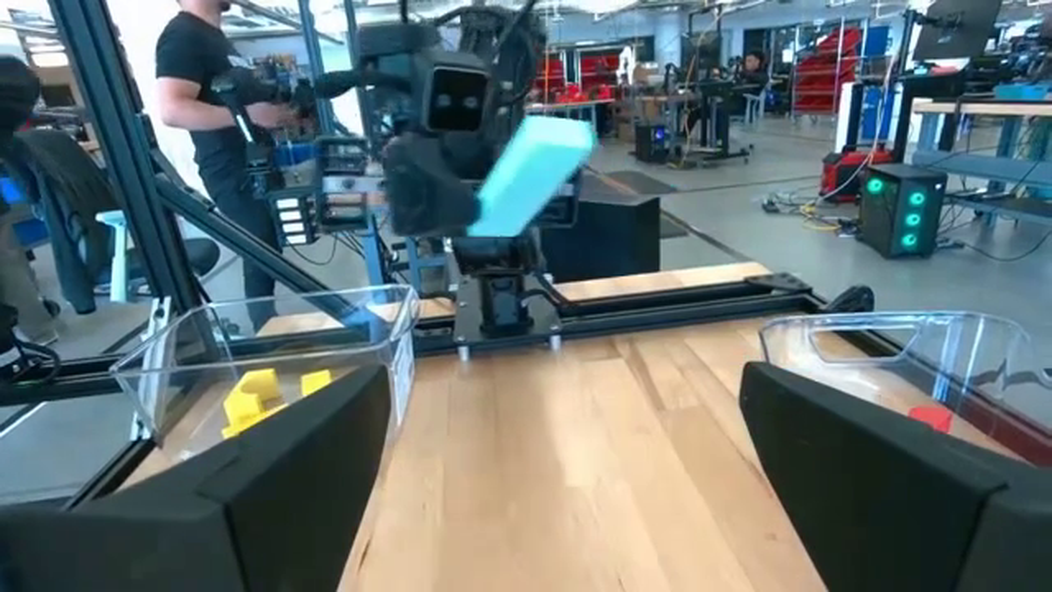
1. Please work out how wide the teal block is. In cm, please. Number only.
3.6
